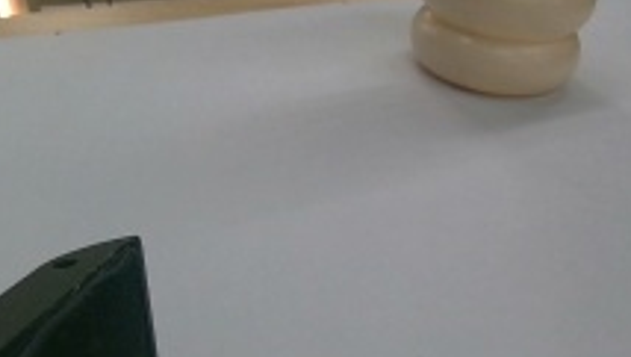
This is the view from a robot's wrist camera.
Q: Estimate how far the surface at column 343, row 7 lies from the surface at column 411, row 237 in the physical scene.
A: It comes to 287 mm.
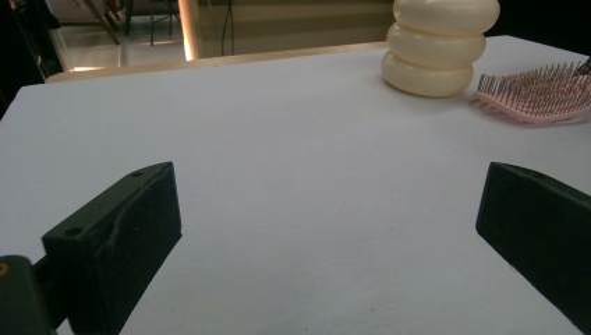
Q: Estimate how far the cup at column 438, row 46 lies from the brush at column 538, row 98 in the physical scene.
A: It comes to 134 mm.
